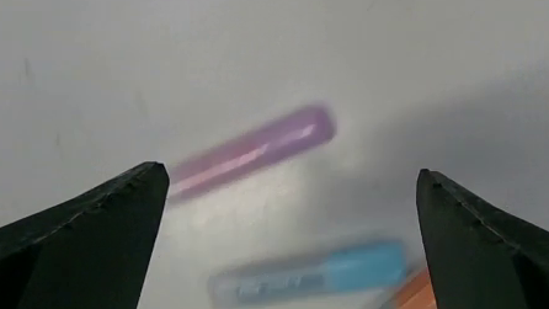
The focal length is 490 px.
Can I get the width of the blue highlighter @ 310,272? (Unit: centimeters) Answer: 2.3 centimeters.
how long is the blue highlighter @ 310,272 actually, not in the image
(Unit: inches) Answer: 4.8 inches.
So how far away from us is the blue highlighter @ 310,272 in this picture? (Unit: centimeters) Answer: 28.7 centimeters.
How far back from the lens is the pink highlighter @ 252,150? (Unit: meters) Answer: 0.292 meters.
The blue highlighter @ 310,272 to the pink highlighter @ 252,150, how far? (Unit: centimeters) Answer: 8.0 centimeters.
